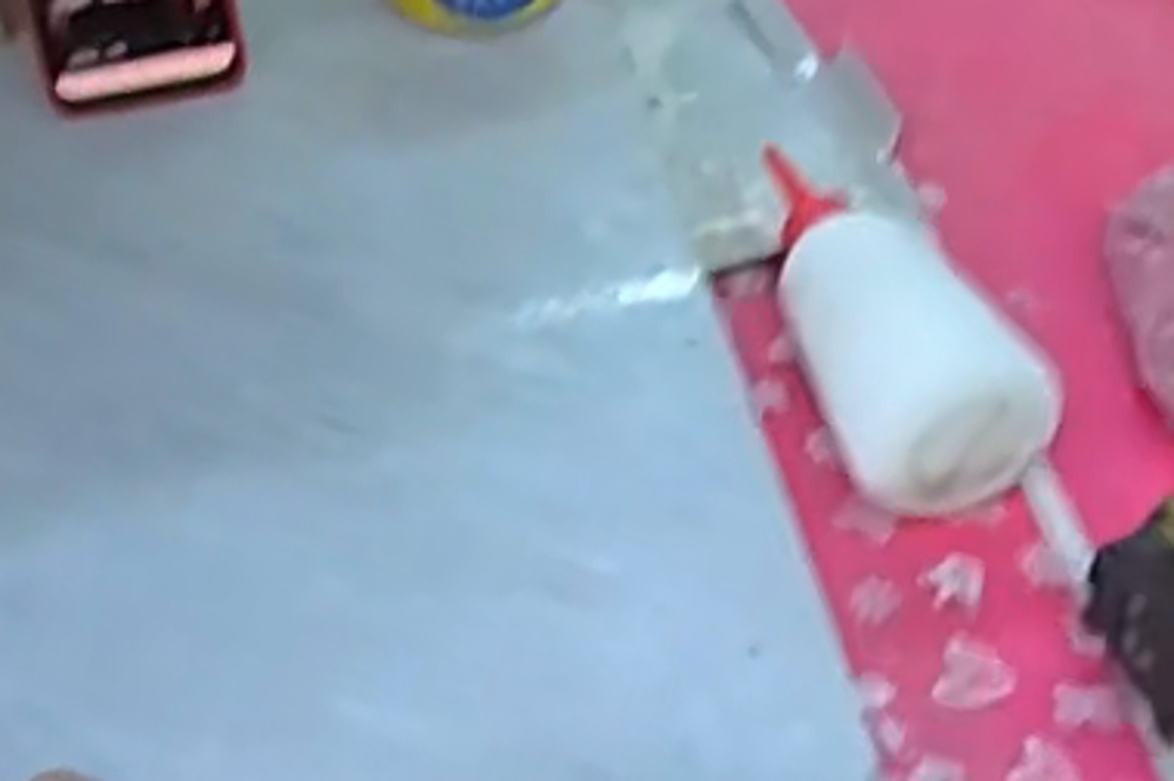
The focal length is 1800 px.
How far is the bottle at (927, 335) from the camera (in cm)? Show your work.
Endpoints: (763, 149), (1051, 444)
Actual span ≈ 13.8 cm
Span in pixels = √((1051 - 763)² + (444 - 149)²) = 412 px
Depth = focal length · actual span / span in pixels = 1800 · 13.8 / 412 = 60.3 cm
